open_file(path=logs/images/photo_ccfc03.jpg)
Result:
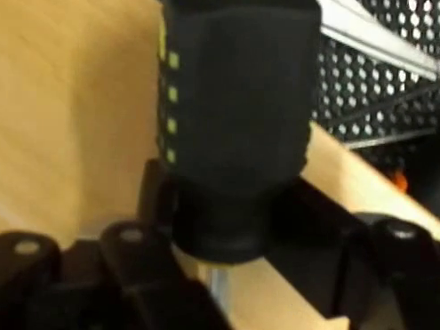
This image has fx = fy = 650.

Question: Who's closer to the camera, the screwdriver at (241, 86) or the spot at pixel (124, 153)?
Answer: The screwdriver at (241, 86) is in front.

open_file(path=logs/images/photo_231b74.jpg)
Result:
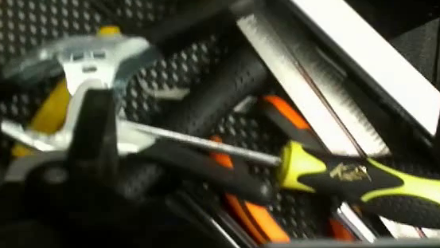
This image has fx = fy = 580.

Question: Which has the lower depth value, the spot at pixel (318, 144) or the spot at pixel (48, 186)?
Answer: The spot at pixel (48, 186) is closer.

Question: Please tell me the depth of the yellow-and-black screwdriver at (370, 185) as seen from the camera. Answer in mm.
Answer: About 352 mm.

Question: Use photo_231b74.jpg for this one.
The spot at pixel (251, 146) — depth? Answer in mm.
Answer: The spot at pixel (251, 146) sits about 372 mm away.

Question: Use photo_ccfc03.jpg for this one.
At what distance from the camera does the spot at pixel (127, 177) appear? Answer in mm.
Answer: 166 mm, roughly.

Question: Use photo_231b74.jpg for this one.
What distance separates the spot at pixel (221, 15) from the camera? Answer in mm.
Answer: About 324 mm.

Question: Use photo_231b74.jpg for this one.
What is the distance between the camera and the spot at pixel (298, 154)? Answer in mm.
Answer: The spot at pixel (298, 154) sits about 354 mm away.

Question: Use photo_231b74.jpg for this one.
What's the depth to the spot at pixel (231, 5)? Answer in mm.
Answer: Somewhere near 321 mm.

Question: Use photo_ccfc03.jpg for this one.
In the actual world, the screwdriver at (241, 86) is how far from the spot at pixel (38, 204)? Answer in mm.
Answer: They're about 62 mm apart.

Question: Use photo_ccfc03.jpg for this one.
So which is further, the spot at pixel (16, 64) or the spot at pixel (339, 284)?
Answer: The spot at pixel (16, 64) is further away.

